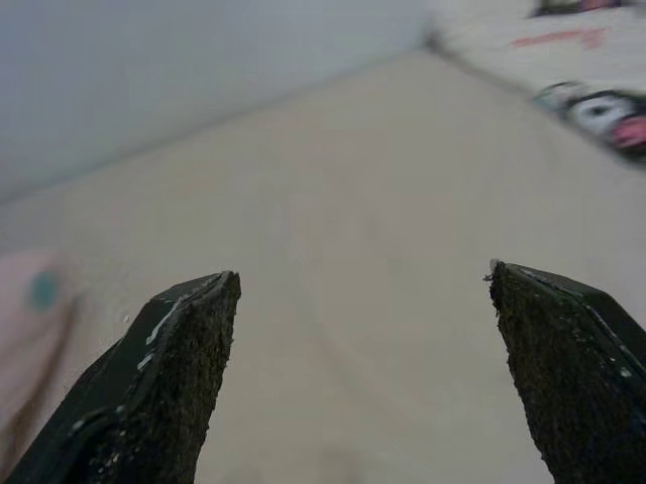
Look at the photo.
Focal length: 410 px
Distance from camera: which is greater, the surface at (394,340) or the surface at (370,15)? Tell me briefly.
The surface at (370,15), by depth.
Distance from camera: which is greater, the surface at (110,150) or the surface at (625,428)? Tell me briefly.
The surface at (110,150), by depth.
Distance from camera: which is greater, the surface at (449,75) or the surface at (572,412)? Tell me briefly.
The surface at (449,75), by depth.
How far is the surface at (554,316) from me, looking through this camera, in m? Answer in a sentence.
I'd estimate 0.076 metres.
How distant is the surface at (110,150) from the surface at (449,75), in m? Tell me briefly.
Just about 0.714 metres.
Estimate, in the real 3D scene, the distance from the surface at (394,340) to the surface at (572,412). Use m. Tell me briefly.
Approximately 0.353 metres.
